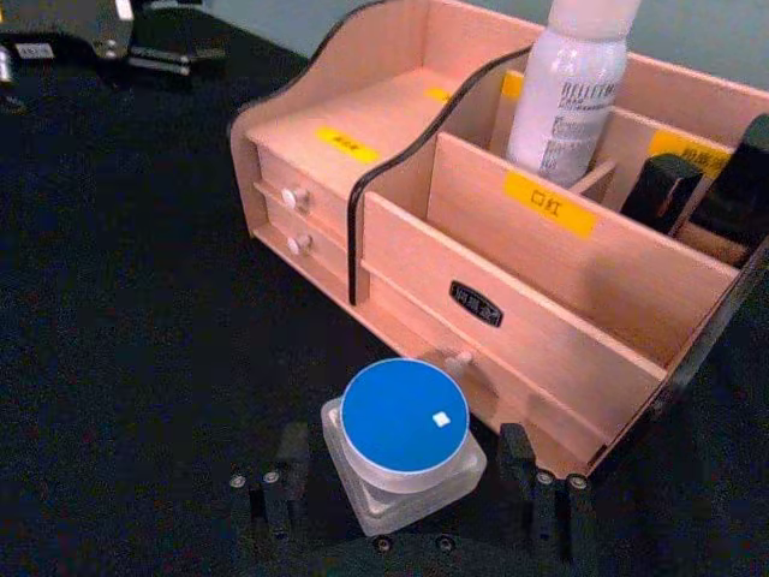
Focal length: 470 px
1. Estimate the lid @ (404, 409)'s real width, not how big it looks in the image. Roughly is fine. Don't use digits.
Five centimetres
